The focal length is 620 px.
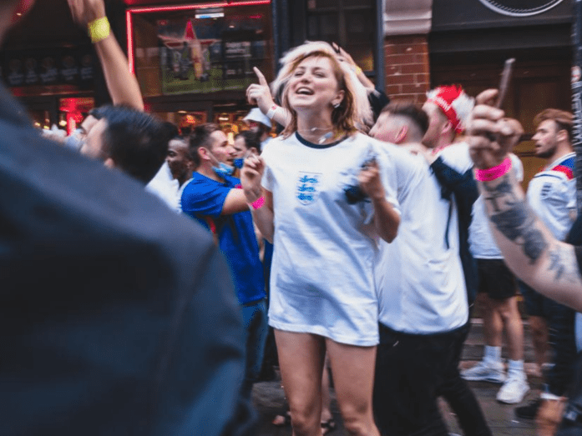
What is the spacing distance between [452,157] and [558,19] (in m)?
4.40

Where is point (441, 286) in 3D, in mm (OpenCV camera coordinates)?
(745, 339, 3035)

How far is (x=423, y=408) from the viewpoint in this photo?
114 inches

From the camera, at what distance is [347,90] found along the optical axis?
315 cm

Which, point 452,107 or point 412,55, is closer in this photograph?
point 452,107

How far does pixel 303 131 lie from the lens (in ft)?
10.1

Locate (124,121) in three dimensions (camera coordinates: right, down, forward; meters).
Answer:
(-0.59, -0.34, 2.21)

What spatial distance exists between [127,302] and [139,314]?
0.05ft

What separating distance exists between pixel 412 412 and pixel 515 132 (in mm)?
1623

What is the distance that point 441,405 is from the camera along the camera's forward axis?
4681mm

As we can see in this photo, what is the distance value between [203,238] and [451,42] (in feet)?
22.0

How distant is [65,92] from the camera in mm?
9492

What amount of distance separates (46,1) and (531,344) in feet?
23.9

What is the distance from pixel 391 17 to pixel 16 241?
648 cm

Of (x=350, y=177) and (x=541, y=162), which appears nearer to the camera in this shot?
(x=350, y=177)

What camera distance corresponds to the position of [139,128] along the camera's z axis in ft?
7.27

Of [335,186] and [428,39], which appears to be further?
[428,39]

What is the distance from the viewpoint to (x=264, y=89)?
389 centimetres

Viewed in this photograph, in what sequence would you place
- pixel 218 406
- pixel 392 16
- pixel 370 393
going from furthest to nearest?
1. pixel 392 16
2. pixel 370 393
3. pixel 218 406

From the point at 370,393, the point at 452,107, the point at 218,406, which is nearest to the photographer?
the point at 218,406

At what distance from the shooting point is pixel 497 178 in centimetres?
187

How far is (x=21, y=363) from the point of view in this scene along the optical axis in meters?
0.53

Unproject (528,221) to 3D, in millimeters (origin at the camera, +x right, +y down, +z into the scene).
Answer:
(748, 11, 1920)
